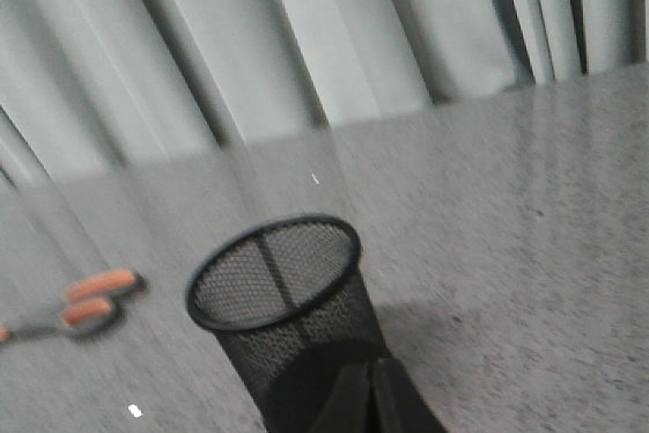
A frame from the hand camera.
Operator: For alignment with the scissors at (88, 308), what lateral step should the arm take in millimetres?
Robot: 231 left
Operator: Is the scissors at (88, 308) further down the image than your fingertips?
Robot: no
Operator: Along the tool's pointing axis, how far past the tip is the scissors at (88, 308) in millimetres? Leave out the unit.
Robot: 327
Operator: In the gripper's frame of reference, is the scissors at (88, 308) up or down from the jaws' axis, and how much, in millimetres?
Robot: 138 down
